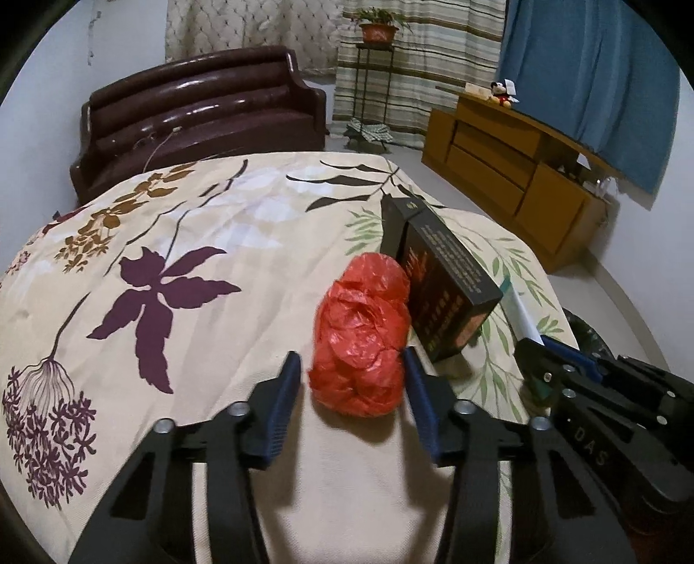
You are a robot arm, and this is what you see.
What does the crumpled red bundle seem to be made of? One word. Plastic
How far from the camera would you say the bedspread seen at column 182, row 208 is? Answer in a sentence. The distance between the camera and the bedspread seen at column 182, row 208 comes out to 224 millimetres.
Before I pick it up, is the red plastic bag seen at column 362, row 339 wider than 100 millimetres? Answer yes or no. no
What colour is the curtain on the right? Blue
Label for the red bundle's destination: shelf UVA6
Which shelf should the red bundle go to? The red bundle should go to shelf UVA6.
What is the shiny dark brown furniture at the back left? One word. Sofa
